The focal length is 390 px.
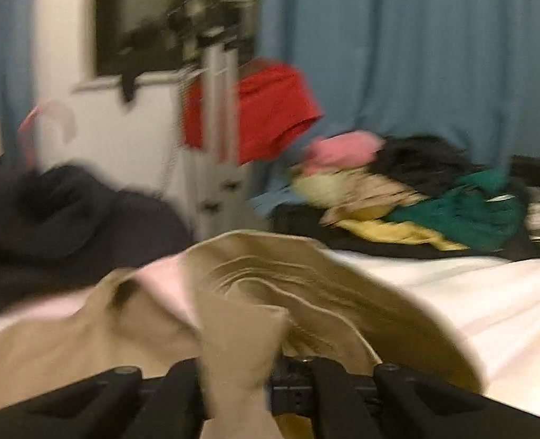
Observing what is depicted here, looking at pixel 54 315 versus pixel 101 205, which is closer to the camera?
pixel 54 315

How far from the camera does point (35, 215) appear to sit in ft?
1.060

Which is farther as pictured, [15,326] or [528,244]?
[528,244]

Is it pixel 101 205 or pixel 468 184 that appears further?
pixel 468 184

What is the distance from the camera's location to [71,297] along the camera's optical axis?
1.160ft

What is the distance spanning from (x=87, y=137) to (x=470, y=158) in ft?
4.933

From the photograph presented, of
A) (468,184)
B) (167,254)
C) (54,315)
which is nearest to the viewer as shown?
(54,315)

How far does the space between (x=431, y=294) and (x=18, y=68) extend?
168.1cm

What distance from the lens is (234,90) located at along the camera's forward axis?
1.009 metres

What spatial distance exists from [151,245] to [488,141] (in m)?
1.379

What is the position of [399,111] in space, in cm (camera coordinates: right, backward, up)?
(46.3, -130.7, 38.9)

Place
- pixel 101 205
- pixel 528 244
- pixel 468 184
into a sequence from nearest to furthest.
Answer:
pixel 101 205 → pixel 528 244 → pixel 468 184

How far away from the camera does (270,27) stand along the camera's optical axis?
3.886 feet

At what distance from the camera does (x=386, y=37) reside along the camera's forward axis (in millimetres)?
1214

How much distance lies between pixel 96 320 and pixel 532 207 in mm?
1249

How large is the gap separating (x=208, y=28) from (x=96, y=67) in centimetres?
90.5

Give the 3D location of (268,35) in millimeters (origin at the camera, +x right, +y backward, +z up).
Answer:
(1, -1194, 610)

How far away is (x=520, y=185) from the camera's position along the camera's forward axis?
100.2cm

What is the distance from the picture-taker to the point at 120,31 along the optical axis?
4.724 feet

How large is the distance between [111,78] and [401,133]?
112.9 cm

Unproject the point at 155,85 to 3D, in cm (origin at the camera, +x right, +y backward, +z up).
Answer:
(-43.3, -140.1, 52.2)

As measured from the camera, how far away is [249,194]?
127.5 cm

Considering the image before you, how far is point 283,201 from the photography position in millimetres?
1188
